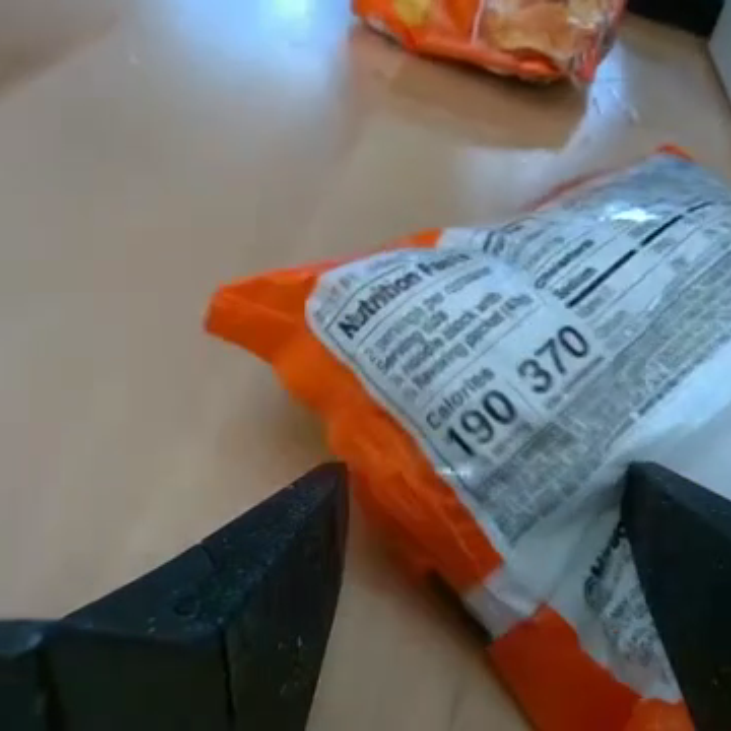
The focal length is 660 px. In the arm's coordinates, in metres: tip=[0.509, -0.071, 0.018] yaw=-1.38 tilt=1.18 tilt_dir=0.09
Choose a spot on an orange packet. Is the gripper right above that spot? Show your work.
Orange packet: pixel (642, 407)
Where the gripper would land: (485, 487)
Gap right in the picture: about 0.023 m
Gap up in the picture: about 0.010 m
Picture right, in the arm's axes = (cos(yaw), sin(yaw)) = (cos(-1.38), sin(-1.38)) = (0.190, -0.982)
Picture up, in the arm's axes = (-sin(yaw), cos(yaw)) = (0.982, 0.190)
Move = gap right * picture right + gap up * picture up = 0.023 * (0.190, -0.982) + 0.010 * (0.982, 0.190) = (0.014, -0.021) m
Target = tip + move = (0.509, -0.071) + (0.014, -0.021) = (0.523, -0.092) m
Length of the move = sqrt(0.014^2 + (-0.021)^2) = 0.025 m
Lined up (within 0.02 m)? 0.025 >= 0.02, so no
